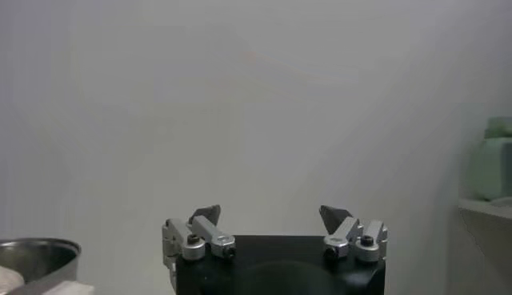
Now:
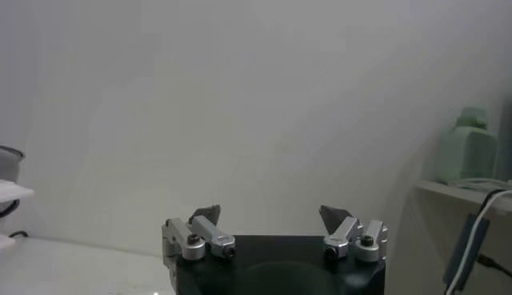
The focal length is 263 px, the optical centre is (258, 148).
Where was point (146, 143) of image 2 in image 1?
[182, 203]
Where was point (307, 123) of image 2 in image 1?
[331, 160]
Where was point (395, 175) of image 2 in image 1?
[431, 197]
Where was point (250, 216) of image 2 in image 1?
hidden
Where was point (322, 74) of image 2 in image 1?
[337, 110]
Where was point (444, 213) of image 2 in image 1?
[494, 229]
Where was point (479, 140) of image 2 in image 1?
out of view
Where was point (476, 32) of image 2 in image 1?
[485, 42]
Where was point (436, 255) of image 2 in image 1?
[496, 276]
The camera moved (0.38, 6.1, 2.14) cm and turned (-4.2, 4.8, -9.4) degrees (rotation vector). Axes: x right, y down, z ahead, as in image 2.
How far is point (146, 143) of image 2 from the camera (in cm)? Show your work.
Same point in image 1: (182, 203)
Lens distortion: small
Corrected for the turn = (182, 203) rotated by (4.2, -4.8, 9.4) degrees = (152, 169)
Shift in y = 169 - 143 = 26 px
Pixels from centre = 169 - 148 = 21 px
Depth = (focal length × move down - pixels from centre × move ahead) / shift = (263 × 6.1 - 21 × 2.14) / 26 = (1604.3 - 44.94) / 26 = 1559.36 / 26 = 60.0 cm
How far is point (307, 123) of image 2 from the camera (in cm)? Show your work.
Same point in image 1: (331, 160)
Lens distortion: small
Corrected for the turn = (331, 160) rotated by (4.2, -4.8, 9.4) degrees = (306, 150)
Shift in y = 150 - 123 = 27 px
Pixels from centre = 150 - 148 = 2 px
Depth = (focal length × move down - pixels from centre × move ahead) / shift = (263 × 6.1 - 2 × 2.14) / 27 = (1604.3 - 4.28) / 27 = 1600.02 / 27 = 59.3 cm
